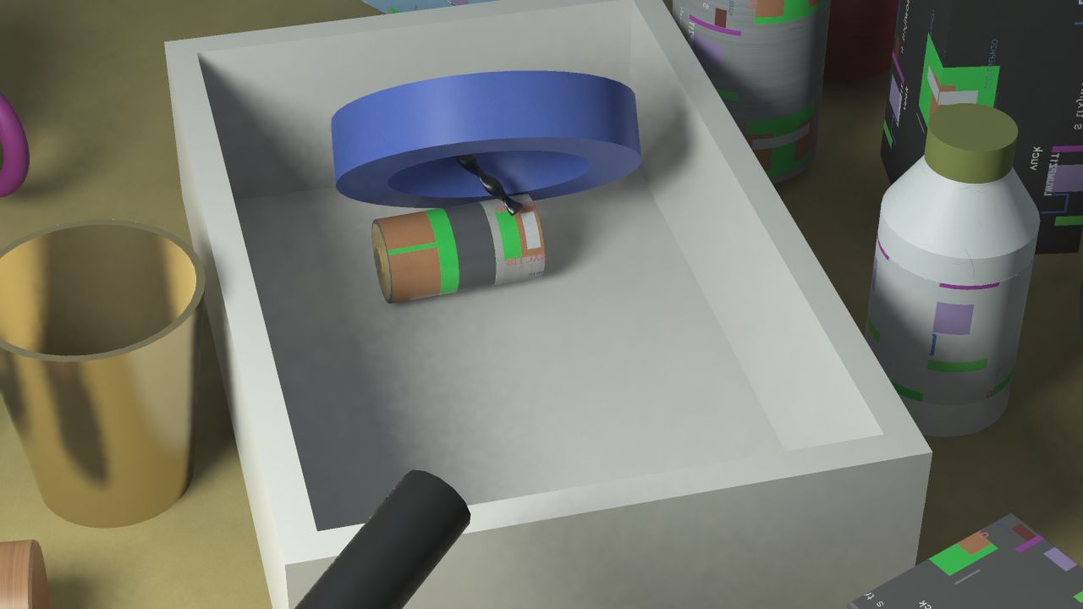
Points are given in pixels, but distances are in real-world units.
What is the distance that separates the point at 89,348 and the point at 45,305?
0.082ft

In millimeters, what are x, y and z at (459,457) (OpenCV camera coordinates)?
(-29, 54, 769)

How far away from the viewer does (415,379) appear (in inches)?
31.60

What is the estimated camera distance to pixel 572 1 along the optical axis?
2.888 feet

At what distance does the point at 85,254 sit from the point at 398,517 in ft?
0.74

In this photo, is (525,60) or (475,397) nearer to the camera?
(475,397)

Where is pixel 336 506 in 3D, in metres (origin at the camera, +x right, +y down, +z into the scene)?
(-0.071, 0.070, 0.748)

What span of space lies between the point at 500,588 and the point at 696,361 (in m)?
0.19

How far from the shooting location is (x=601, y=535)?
65.0cm

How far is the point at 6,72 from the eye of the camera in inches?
38.45

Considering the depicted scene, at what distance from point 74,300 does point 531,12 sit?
0.23 m

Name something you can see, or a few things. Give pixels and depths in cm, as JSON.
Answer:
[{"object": "cup", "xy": [113, 403], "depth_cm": 70.0}]

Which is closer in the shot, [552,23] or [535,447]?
[535,447]

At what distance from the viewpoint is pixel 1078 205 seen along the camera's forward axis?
0.86m

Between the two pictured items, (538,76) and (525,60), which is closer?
(538,76)

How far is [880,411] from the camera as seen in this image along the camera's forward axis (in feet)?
2.23

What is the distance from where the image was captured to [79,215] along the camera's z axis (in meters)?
0.89

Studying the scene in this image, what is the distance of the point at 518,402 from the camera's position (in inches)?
31.21
